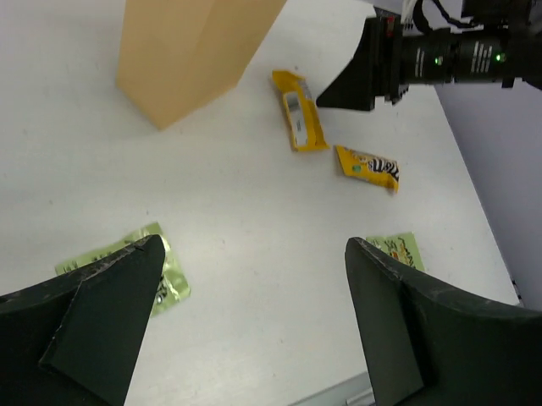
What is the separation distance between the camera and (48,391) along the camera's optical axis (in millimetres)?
77

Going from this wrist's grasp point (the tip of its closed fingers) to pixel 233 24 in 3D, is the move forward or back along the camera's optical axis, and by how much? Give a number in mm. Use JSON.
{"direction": "forward", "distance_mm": 145}

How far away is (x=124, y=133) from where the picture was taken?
0.393 metres

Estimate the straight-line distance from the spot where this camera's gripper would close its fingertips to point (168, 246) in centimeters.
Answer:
24.8

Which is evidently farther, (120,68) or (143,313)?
(120,68)

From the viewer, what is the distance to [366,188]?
54.9cm

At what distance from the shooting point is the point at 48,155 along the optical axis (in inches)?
13.74

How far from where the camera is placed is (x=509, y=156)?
68.7 centimetres

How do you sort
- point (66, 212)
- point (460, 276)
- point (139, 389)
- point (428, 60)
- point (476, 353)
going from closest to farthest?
point (476, 353), point (139, 389), point (66, 212), point (428, 60), point (460, 276)

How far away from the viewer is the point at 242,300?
1.294 ft

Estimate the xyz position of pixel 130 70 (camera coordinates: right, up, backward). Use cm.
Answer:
(-14.9, 15.1, -36.8)

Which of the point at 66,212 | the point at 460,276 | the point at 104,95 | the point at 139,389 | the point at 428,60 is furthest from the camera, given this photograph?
the point at 460,276

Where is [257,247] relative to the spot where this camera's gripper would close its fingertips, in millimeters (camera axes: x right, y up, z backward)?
(-3, -36, -276)

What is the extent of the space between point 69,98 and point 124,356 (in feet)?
1.193

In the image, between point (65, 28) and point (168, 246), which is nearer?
point (168, 246)

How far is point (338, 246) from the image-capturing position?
0.484 metres

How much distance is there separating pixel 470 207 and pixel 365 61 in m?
0.454

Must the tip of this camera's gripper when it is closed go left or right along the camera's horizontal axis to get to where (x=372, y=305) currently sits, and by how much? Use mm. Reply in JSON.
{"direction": "right", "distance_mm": 42}

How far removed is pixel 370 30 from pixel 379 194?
27.7cm

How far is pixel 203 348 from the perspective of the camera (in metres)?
0.357

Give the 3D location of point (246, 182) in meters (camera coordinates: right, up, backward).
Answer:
(-0.024, 0.032, -0.449)

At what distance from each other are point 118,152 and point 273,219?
210mm

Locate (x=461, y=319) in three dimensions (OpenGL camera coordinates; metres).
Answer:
(0.036, -0.021, -0.061)

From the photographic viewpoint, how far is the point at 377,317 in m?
0.107

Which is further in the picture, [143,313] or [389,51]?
[389,51]

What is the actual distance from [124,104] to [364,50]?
0.290m

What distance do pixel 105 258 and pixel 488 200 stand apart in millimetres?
823
